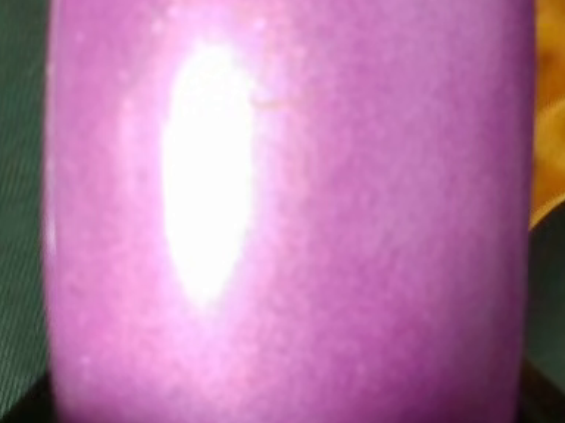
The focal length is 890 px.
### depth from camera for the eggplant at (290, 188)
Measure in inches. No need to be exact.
About 3 in from the camera.

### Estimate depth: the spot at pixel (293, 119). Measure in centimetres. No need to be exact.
Maybe 8 cm.

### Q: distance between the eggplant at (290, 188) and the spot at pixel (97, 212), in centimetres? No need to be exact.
Best guess: 2 cm.

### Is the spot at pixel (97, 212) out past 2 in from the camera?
yes

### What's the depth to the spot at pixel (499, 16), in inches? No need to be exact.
It's roughly 3 in from the lens.

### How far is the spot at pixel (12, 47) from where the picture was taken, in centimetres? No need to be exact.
I'd estimate 27 cm.

